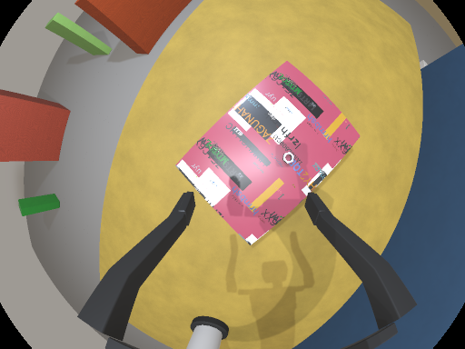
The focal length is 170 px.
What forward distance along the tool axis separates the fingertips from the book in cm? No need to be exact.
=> 11
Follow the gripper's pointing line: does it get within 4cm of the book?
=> Yes
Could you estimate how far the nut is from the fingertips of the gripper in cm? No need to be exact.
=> 11
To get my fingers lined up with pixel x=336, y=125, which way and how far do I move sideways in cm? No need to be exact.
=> right by 13
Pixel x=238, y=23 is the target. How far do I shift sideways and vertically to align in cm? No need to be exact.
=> left by 1, up by 23
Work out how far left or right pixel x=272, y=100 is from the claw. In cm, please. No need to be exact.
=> right by 4
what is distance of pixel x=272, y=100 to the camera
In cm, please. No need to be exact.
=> 20
